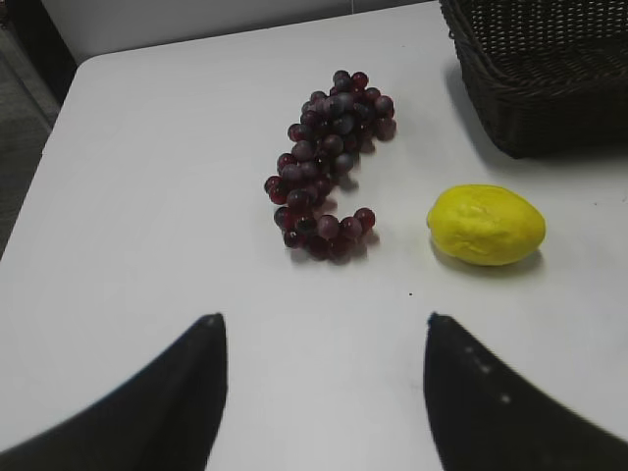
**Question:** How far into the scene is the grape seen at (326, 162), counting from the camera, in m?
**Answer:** about 0.501 meters

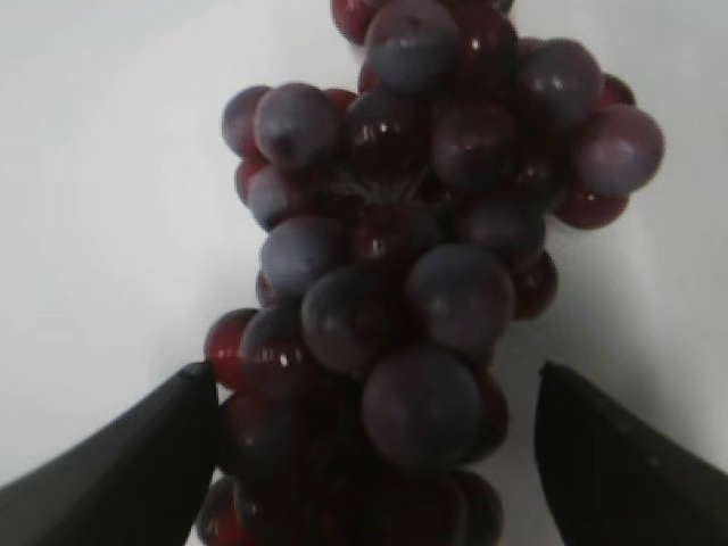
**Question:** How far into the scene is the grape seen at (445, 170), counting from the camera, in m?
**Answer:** about 0.105 meters

